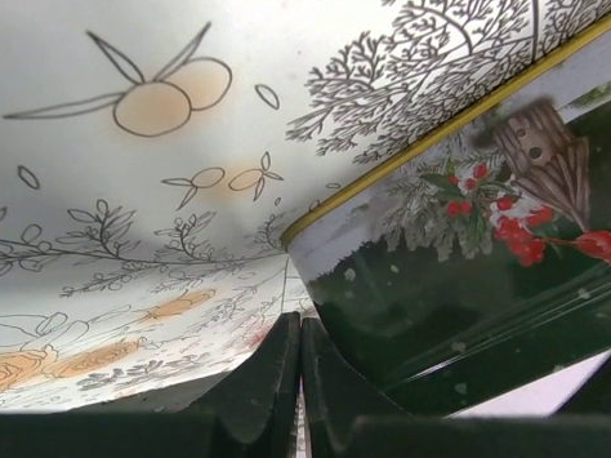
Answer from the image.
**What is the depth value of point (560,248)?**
9.8 centimetres

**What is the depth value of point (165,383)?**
27.6 centimetres

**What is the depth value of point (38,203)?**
6.8 centimetres

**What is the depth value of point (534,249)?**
10.0 centimetres

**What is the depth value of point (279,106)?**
7.4 centimetres

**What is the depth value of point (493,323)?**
10.3 centimetres

